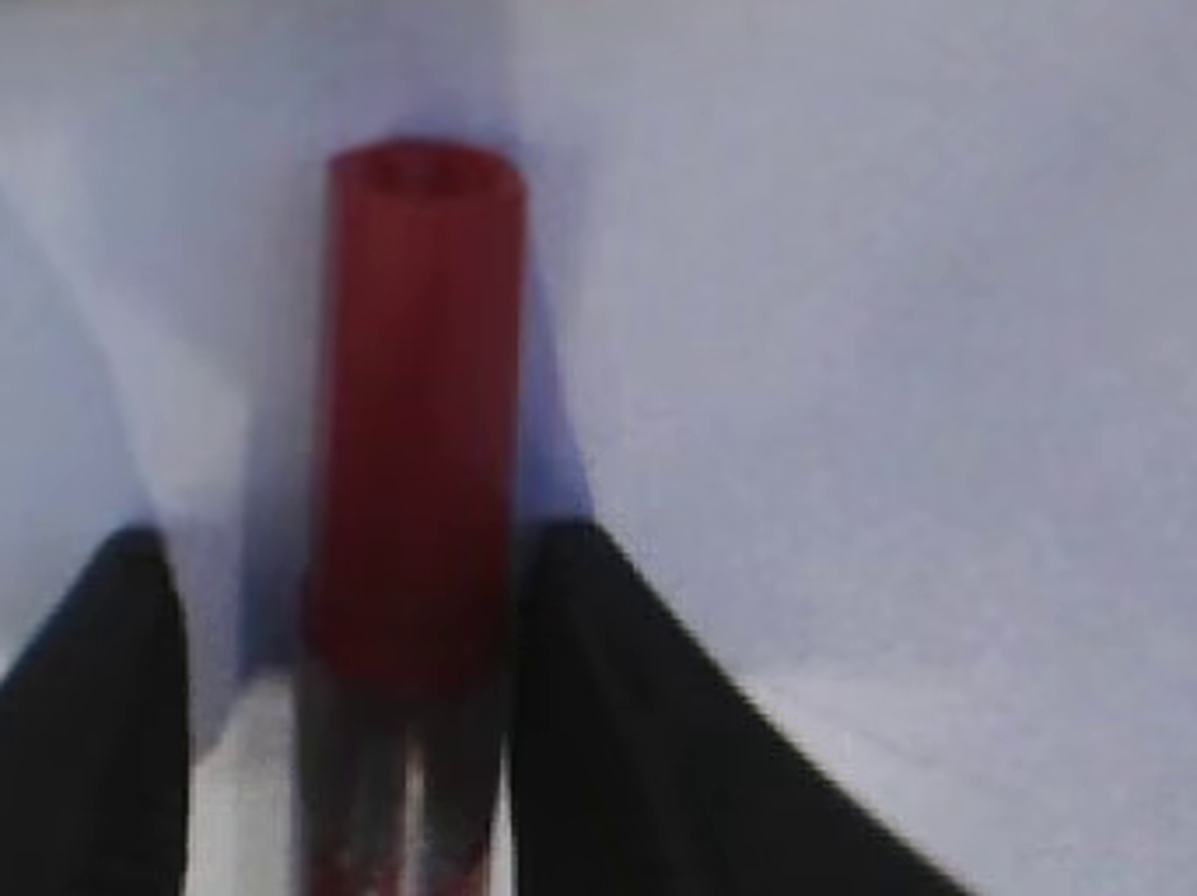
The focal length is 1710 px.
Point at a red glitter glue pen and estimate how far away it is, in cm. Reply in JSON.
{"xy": [411, 460], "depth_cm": 10.4}
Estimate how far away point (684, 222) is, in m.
0.110
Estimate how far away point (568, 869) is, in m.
0.100
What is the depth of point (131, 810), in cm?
9.4
